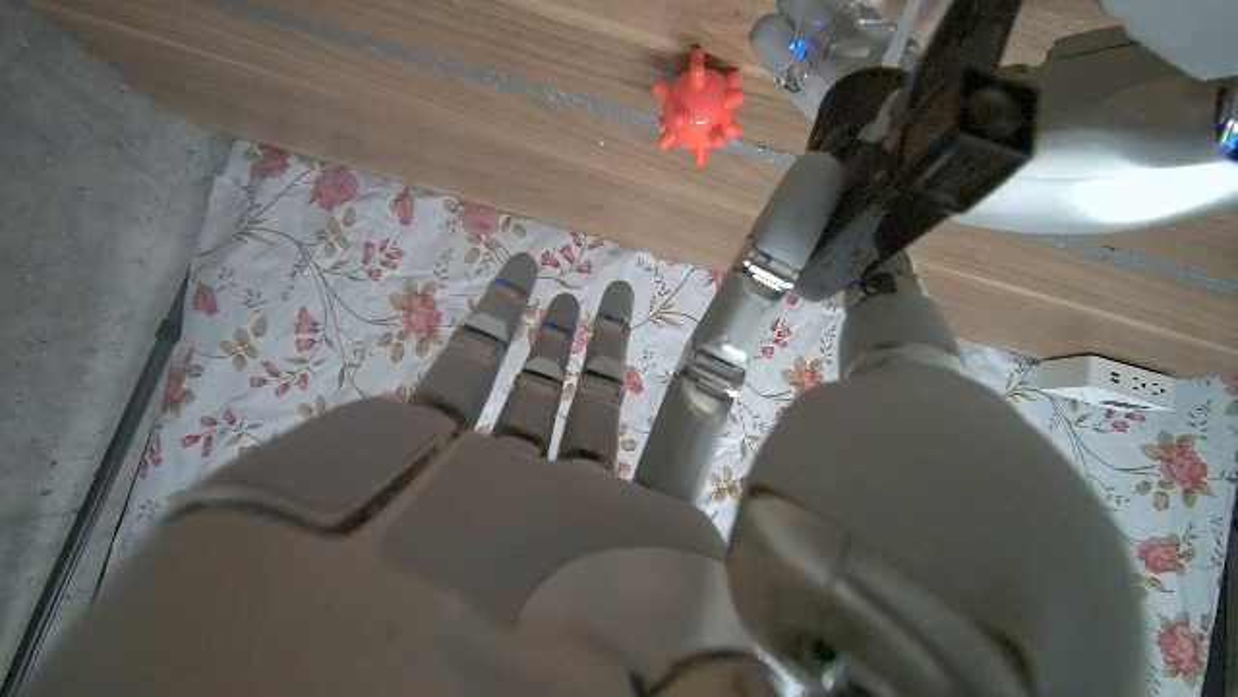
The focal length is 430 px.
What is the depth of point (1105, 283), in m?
0.452
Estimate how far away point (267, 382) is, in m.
0.581
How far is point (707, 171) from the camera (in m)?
0.426
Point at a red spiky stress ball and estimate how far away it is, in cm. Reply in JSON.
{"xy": [699, 103], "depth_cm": 29.4}
